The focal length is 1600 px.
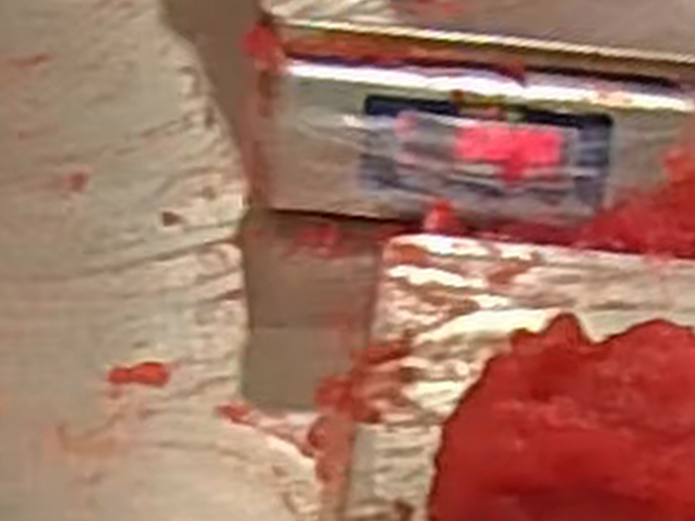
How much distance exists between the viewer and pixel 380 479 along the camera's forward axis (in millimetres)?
520

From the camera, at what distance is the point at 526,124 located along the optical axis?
767mm

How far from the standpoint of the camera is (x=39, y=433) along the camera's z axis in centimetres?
72.0

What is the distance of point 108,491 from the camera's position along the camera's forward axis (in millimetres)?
701

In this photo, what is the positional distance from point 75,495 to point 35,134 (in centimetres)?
22.5

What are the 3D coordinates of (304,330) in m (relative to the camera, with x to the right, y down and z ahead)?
(-0.020, 0.033, 0.757)

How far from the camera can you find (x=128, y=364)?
29.38 inches

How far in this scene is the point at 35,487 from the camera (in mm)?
704

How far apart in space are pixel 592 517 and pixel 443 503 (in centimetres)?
5.1

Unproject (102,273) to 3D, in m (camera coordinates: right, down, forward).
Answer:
(-0.118, 0.006, 0.786)

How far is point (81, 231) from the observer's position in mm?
804

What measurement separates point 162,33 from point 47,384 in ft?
0.770

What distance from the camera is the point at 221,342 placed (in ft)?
2.470

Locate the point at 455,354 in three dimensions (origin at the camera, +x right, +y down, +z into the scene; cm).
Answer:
(3.8, 3.3, 55.7)

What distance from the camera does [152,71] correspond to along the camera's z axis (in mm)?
874

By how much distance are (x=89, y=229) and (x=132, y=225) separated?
0.021 metres
